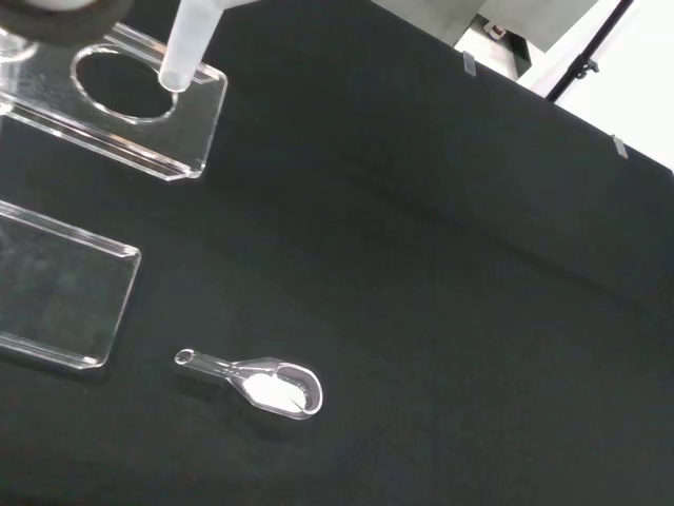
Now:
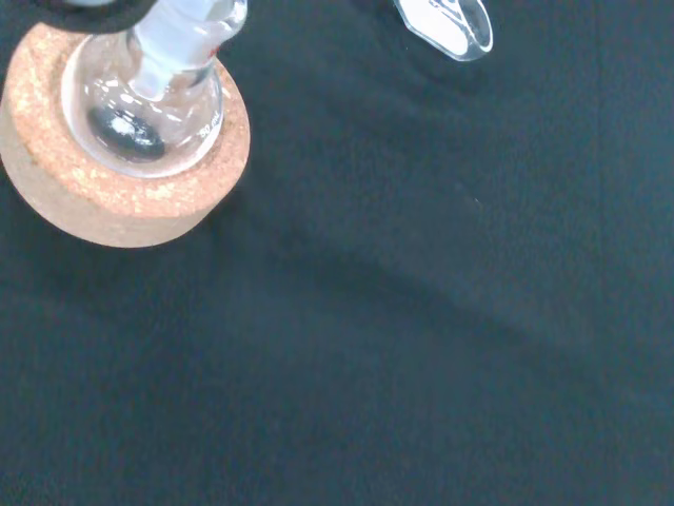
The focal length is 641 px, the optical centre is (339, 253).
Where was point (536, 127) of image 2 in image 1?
[372, 455]
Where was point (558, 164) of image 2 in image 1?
[394, 485]
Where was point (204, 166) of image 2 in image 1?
out of view
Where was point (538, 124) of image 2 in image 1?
[374, 452]
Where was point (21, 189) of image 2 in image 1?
out of view
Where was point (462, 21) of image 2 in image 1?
[295, 390]
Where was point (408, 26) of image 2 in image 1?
[252, 404]
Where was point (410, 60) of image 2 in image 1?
[253, 433]
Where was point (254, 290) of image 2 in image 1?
out of view
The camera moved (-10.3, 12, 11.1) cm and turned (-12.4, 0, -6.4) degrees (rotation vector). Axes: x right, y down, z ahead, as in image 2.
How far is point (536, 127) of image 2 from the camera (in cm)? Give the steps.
Match in image 1: (372, 455)
Lens distortion: small
Without the rotation = (372, 455) rotated by (12.4, 0, 6.4) degrees = (356, 313)
Parallax in y = 313 - 127 = 186 px
Pixels from centre = 313 - 253 = 60 px
Depth = (focal length × move down - pixels from centre × move ahead) / parallax = (641 × 12 - 60 × 11.1) / 186 = (7692 - 666) / 186 = 7026 / 186 = 37.8 cm
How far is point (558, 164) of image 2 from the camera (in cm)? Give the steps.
Match in image 1: (394, 485)
Lens distortion: small
Without the rotation = (394, 485) rotated by (12.4, 0, 6.4) degrees = (374, 342)
Parallax in x = 374 - 558 = -184 px
Pixels from centre = 374 - 339 = 35 px
Depth = (focal length × move right - pixels from centre × move ahead) / parallax = (641 × (-10.3) - 35 × 11.1) / (-184) = (-6602.3 - 388.5) / (-184) = -6990.8 / (-184) = 38.0 cm
